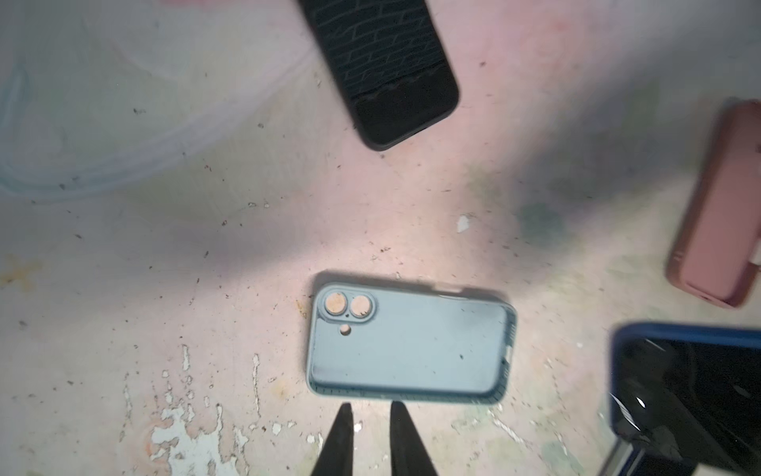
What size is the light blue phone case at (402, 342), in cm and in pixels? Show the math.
Real size ≈ 15.5 cm
Endpoints: (308, 336), (511, 351)
Size in the image = √((511 − 308)² + (351 − 336)²) = 204 px
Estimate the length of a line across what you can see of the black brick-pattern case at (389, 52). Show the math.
Real size ≈ 7.4 cm
Endpoints: (333, 79), (436, 31)
Size in the image = √((436 − 333)² + (79 − 31)²) = 114 px
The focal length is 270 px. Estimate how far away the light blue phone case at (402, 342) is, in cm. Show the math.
Depth = focal length × real size / size in the image = 270 × 15.5 / 204 = 20.5 cm
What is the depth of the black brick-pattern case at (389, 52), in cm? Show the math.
Depth = focal length × real size / size in the image = 270 × 7.4 / 114 = 17.5 cm
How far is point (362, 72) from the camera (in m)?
0.171
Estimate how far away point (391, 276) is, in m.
0.192
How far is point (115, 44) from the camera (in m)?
0.161
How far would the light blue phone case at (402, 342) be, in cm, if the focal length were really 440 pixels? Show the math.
Depth = focal length × real size / size in the image = 440 × 15.5 / 204 = 33.4 cm
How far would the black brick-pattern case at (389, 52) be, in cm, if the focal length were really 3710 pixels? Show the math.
Depth = focal length × real size / size in the image = 3710 × 7.4 / 114 = 240.8 cm
